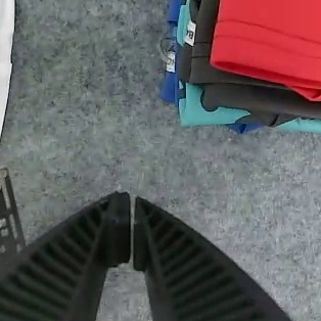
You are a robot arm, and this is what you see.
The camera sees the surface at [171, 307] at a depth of 3.6 inches.
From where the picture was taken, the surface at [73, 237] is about 4.5 inches away.
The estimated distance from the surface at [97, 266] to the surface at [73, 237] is 0.4 inches.
